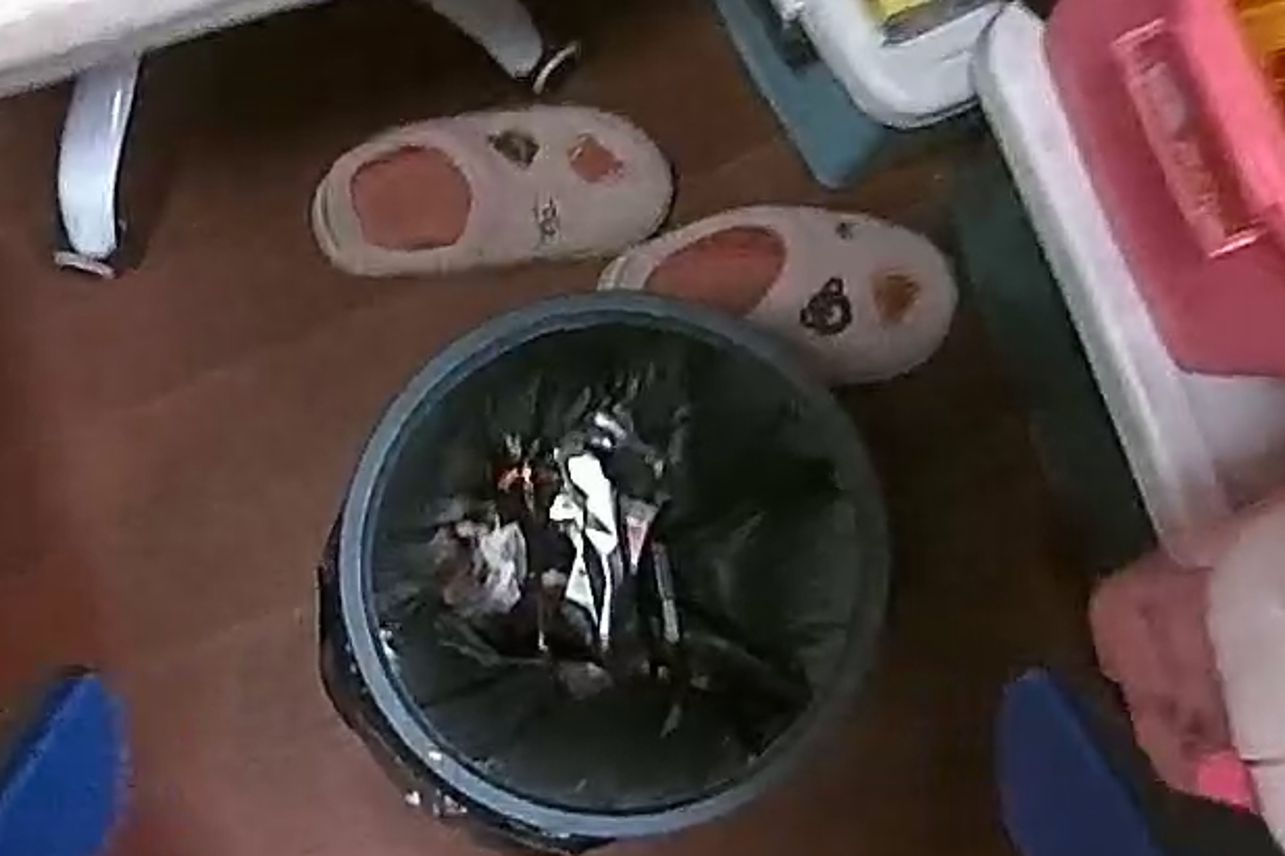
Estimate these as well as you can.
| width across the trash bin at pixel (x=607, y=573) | 268 mm. |
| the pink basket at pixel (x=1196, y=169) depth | 458 mm. |
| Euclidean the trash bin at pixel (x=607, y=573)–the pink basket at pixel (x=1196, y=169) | 443 mm. |
